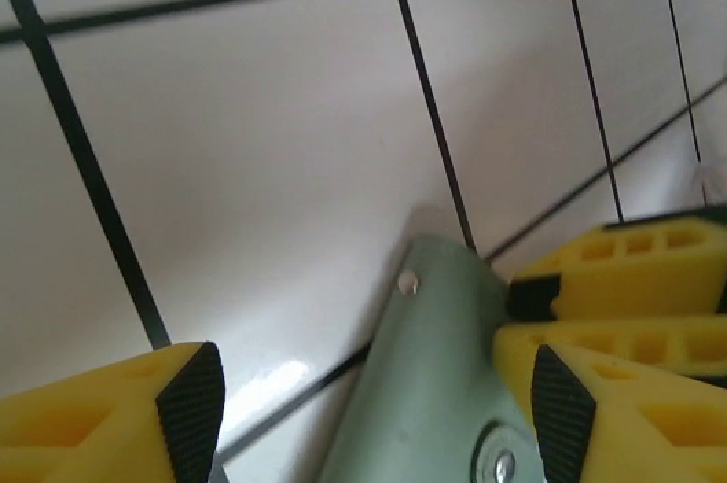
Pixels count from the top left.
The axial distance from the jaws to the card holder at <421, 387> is 3.4 cm.
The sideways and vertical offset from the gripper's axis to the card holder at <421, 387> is 1.2 cm right and 4.3 cm down.
